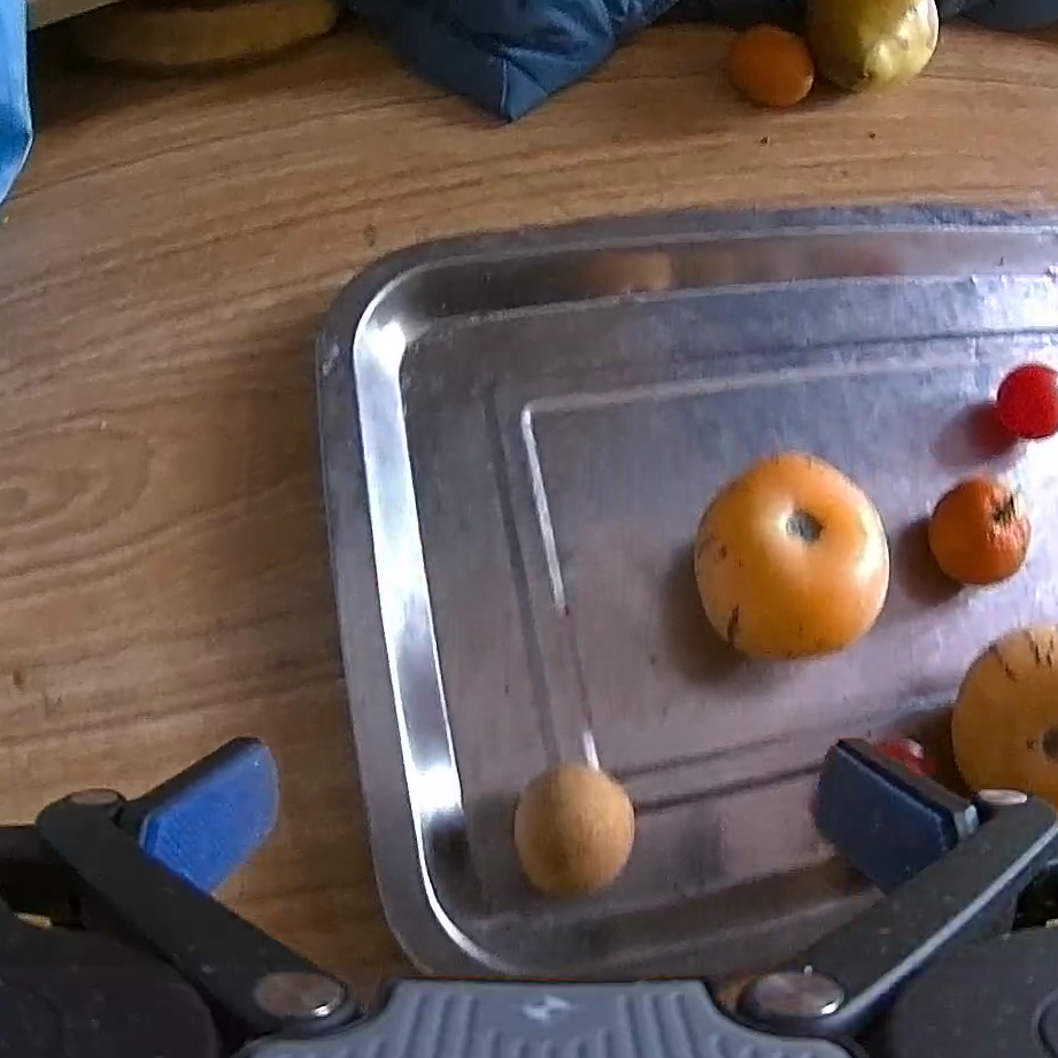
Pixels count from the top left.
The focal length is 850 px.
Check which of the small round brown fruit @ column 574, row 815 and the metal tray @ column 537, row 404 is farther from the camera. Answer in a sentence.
The metal tray sits farther back.
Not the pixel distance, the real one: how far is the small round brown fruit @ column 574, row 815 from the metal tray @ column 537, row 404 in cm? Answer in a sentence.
I'd say 11.1 centimeters.
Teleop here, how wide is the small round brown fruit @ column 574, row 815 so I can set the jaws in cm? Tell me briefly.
Somewhere near 2.6 centimeters.
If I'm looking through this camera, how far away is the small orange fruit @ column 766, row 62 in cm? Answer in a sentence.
I'd estimate 26.3 centimeters.
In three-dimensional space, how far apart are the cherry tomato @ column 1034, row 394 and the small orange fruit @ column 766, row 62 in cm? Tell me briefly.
approx 15.0 centimeters
